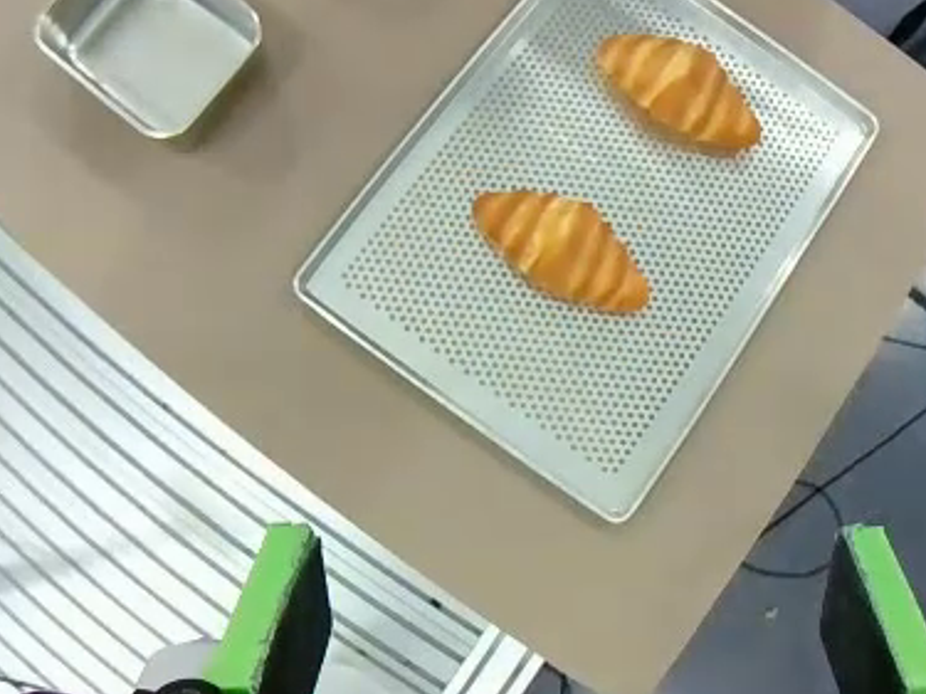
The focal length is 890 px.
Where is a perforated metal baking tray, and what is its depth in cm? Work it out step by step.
Location: (532, 384)
Opposite edges: (438, 99), (756, 330)
Size in pixels = √((756 - 438)² + (330 - 99)²) = 393 px
Real size ≈ 31.0 cm
Distance from the camera = focal length · real size / size in pixels = 890 · 31.0 / 393 = 70.2 cm
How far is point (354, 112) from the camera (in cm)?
69.0
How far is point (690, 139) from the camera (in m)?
0.702
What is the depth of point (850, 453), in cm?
161.0
